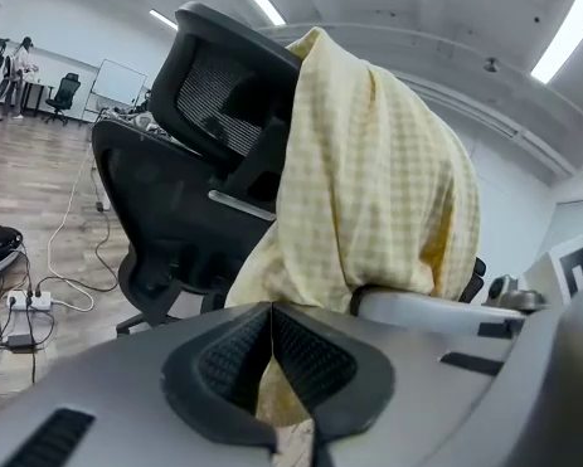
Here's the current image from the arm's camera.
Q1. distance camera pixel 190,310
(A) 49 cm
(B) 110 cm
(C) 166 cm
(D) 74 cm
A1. (A) 49 cm

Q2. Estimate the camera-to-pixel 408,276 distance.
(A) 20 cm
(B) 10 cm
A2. (B) 10 cm

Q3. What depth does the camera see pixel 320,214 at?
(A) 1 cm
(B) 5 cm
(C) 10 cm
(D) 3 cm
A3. (C) 10 cm

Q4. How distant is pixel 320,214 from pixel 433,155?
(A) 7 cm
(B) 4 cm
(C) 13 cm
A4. (A) 7 cm

